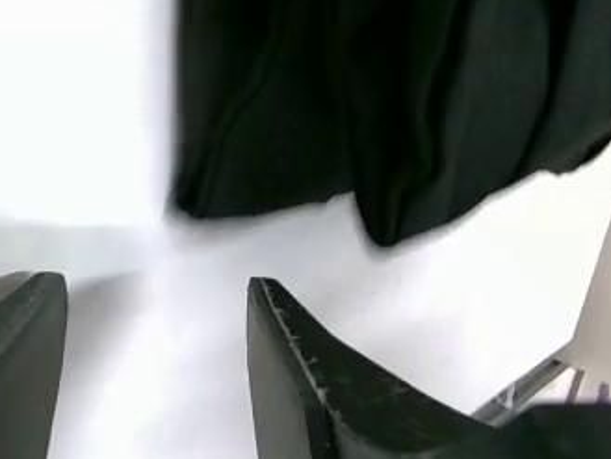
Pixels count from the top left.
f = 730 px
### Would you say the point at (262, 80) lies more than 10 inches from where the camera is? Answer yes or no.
no

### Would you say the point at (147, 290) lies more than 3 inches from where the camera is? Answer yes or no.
yes

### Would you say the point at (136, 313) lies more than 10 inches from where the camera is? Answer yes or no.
no

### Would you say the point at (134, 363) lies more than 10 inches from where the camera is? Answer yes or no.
no

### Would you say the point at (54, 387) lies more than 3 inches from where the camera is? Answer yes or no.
yes

